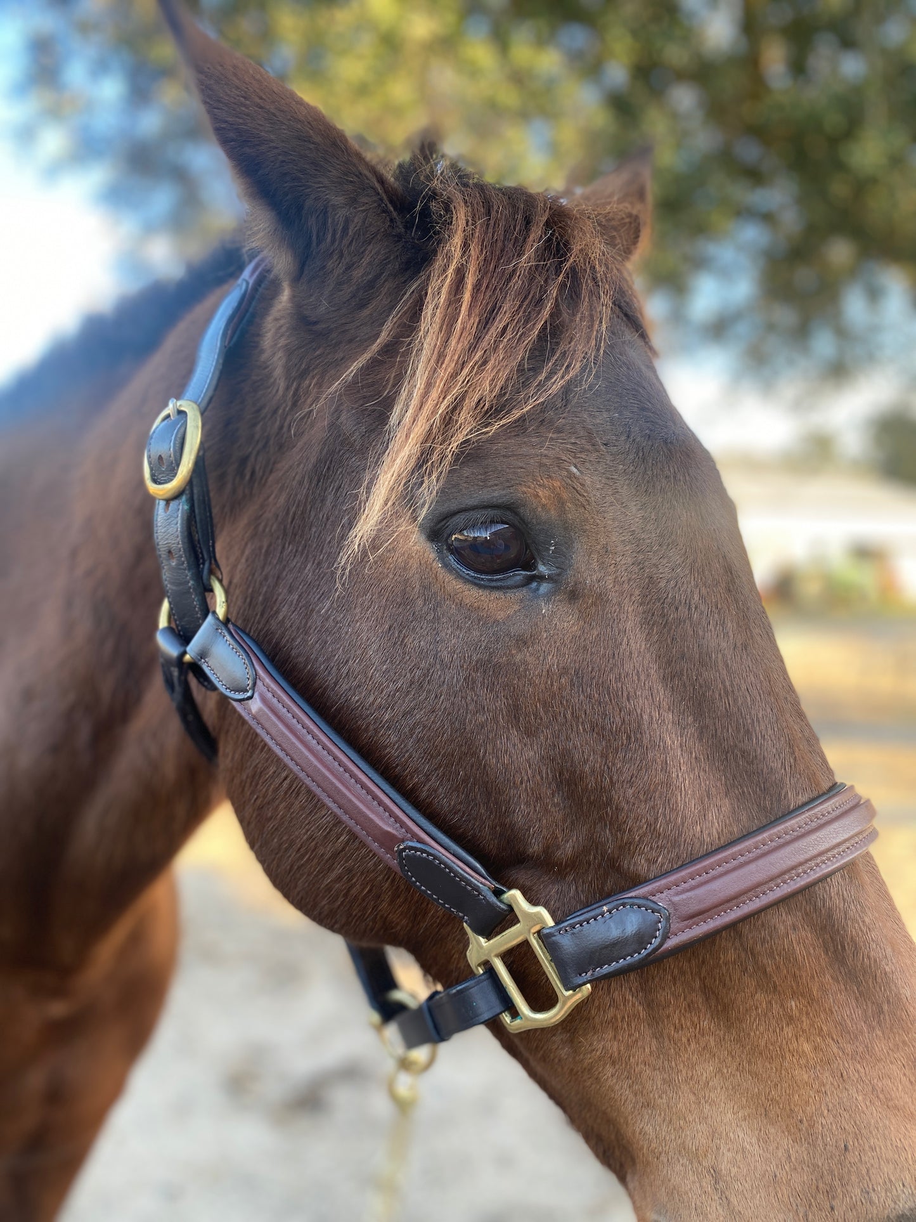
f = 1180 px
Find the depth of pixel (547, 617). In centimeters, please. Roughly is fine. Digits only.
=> 51
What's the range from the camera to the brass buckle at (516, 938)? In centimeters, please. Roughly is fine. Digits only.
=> 51
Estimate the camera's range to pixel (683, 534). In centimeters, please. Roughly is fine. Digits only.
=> 51
